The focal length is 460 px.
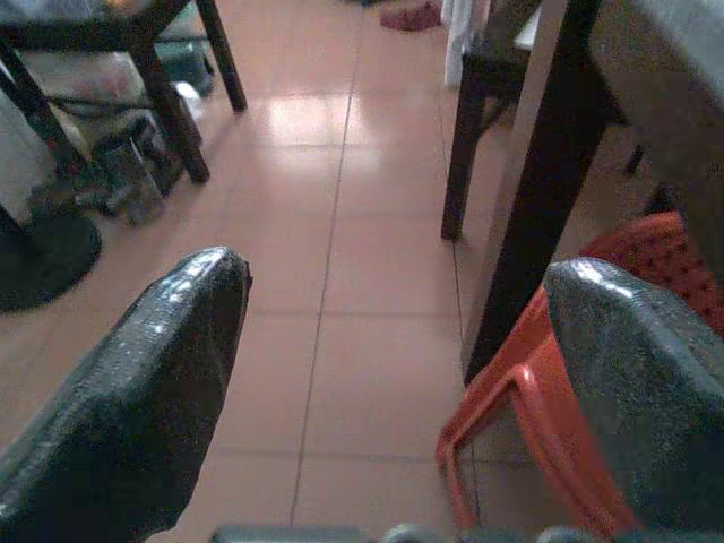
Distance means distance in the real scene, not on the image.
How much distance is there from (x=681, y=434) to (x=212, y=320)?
7.3 cm

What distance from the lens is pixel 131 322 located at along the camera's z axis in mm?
69

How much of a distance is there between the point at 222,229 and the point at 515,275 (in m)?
0.823

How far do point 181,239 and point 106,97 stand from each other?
0.483 m

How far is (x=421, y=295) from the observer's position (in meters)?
1.002

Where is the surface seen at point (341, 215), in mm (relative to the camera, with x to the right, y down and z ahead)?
(-58, -128, 1182)

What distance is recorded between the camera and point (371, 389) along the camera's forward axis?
0.877 meters

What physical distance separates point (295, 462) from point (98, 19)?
957mm

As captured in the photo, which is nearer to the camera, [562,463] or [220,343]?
[220,343]

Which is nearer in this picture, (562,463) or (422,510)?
(562,463)

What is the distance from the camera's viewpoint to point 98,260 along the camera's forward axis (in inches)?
44.03

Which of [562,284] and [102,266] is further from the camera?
[102,266]

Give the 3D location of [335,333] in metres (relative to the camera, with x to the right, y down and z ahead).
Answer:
(-0.059, 0.140, 0.954)

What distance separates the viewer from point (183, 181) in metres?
1.306

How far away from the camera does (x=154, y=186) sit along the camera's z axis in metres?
1.178

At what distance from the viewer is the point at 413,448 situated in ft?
2.653

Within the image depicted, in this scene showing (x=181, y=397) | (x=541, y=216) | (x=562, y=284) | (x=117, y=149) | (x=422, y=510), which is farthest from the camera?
(x=117, y=149)

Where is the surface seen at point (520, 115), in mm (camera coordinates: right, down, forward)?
(152, -144, 445)

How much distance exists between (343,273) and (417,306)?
188 millimetres

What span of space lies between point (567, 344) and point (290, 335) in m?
0.893

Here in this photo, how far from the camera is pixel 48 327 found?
0.988m

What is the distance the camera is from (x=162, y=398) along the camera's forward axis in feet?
0.207

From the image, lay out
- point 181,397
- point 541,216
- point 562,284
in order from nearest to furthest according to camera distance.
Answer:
point 181,397, point 562,284, point 541,216
